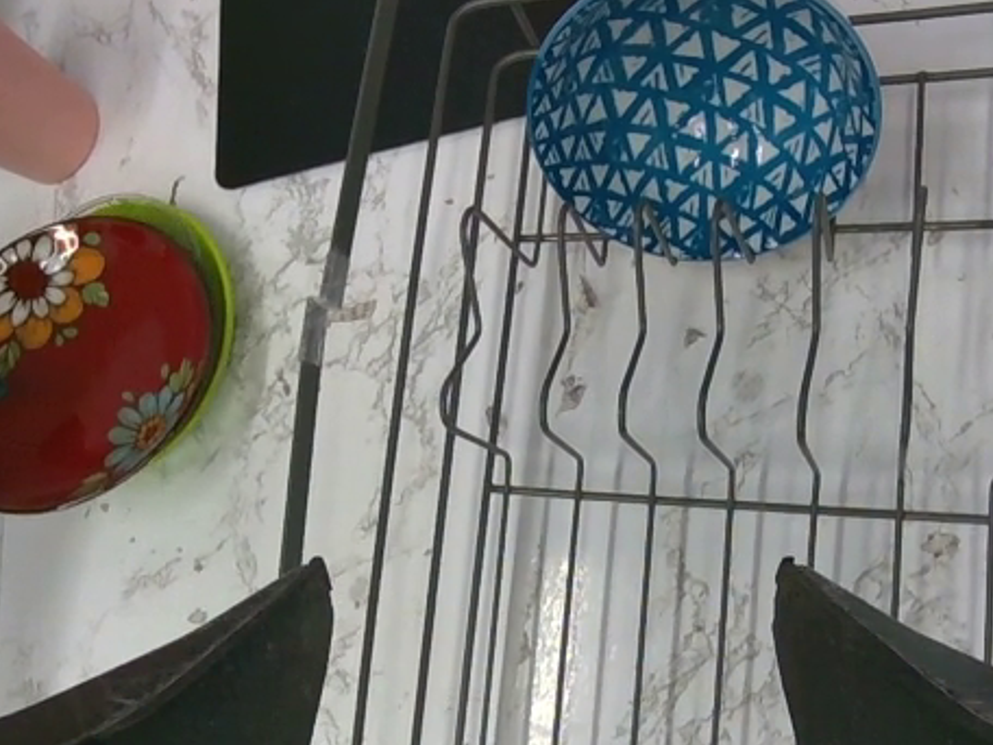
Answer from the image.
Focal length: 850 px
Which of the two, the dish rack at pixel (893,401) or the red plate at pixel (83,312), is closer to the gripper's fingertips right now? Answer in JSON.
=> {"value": "dish rack"}
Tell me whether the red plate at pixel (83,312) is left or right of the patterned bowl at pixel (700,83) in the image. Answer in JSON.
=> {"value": "left"}
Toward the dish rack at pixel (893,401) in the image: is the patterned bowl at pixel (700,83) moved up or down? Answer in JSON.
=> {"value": "down"}
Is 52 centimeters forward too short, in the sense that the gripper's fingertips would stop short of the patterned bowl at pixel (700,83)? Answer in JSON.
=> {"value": false}
